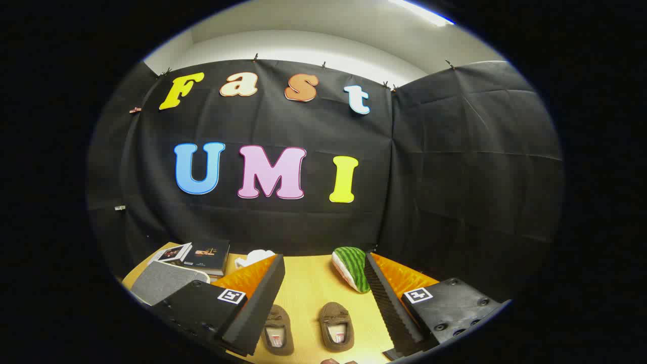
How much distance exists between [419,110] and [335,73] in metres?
0.686

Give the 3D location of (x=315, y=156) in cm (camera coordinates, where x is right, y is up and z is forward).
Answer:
(-7.2, 21.1, 93.4)

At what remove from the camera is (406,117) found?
39.00 inches

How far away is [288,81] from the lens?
2.739ft

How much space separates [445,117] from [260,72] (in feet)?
3.978

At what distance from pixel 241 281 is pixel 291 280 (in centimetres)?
61.5

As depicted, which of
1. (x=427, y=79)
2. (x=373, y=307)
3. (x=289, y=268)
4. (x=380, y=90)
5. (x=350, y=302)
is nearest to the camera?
(x=373, y=307)

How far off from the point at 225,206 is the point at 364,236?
0.903 m

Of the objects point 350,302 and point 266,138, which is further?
point 266,138

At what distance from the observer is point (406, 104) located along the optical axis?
0.985 m

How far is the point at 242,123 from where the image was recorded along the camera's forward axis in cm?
76.9

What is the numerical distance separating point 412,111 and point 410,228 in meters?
0.912

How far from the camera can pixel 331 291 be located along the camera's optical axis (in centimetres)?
50.4

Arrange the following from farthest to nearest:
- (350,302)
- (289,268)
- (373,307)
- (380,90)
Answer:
1. (380,90)
2. (289,268)
3. (350,302)
4. (373,307)

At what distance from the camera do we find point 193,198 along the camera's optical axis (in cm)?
69.6

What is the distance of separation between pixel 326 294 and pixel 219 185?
2.570 feet

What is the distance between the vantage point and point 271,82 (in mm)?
796

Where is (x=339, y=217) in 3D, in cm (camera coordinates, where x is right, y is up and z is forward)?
(7.0, -20.2, 101.0)

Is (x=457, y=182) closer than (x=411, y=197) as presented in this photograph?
Yes

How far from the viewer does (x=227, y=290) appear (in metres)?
0.064

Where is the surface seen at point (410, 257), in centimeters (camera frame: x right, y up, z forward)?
(51.8, -49.3, 86.6)

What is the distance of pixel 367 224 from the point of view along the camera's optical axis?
1085 mm
